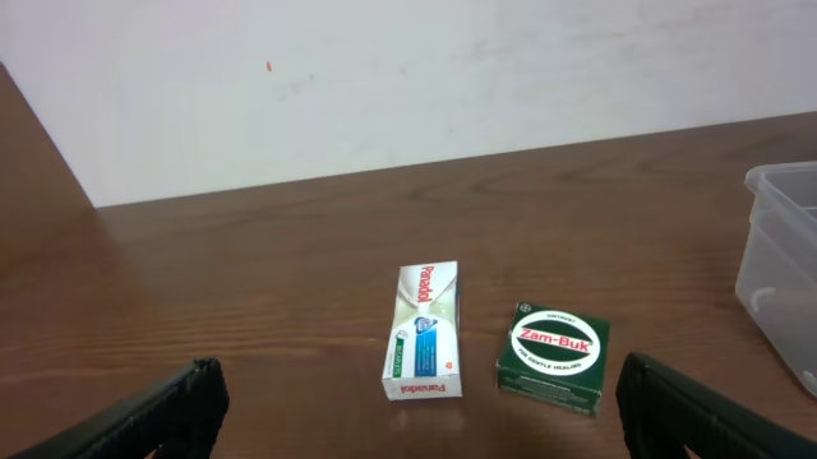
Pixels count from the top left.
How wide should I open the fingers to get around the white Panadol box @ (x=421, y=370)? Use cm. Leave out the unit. 4.7
